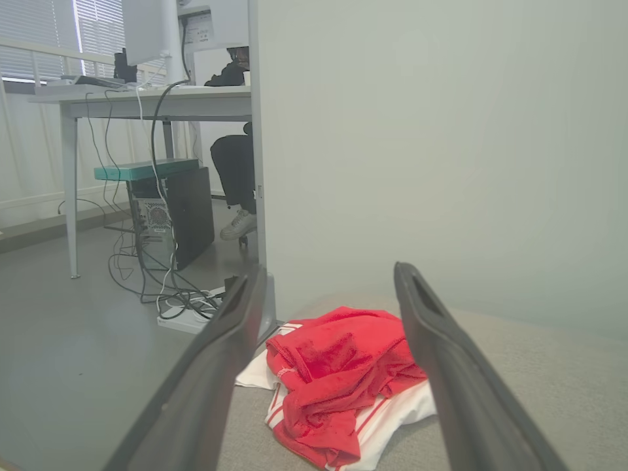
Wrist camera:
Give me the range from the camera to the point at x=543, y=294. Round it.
0.70 metres.
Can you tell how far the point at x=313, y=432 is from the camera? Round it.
0.28 metres.
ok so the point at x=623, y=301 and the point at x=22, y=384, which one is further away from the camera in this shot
The point at x=22, y=384.
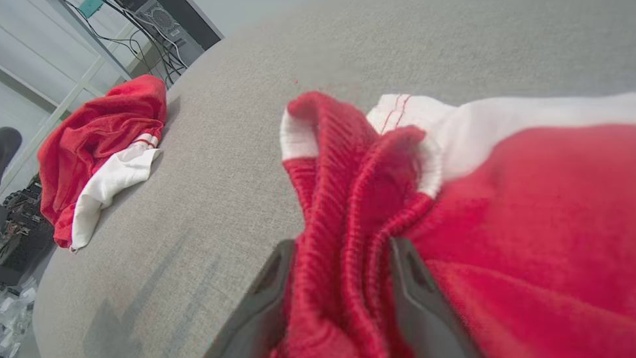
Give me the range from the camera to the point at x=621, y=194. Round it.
0.09 metres.
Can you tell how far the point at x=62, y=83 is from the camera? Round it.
2.19 metres.
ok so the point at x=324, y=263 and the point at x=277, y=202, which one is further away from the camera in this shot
The point at x=277, y=202.
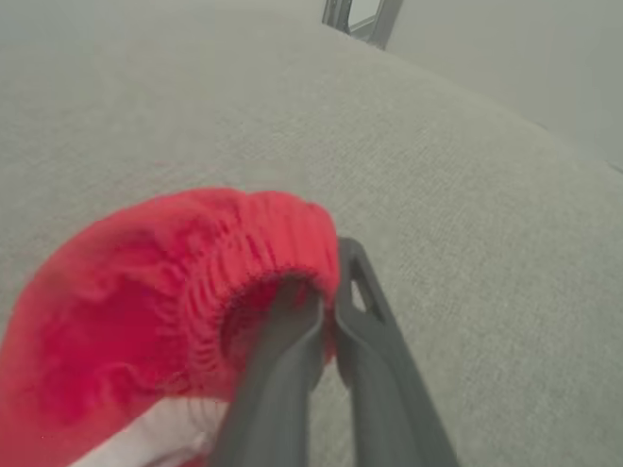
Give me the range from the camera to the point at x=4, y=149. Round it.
0.24 metres.
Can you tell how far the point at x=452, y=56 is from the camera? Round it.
1.02 metres.
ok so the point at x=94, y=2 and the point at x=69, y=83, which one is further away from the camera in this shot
The point at x=94, y=2.
